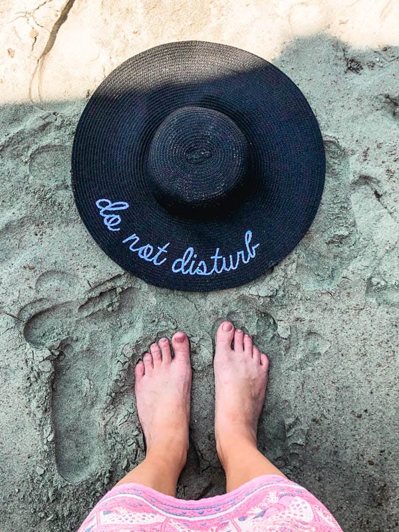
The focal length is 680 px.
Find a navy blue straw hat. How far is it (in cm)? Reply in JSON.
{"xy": [197, 166], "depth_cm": 113.3}
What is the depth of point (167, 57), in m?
1.208
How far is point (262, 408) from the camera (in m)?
1.211
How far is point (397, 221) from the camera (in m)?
1.209
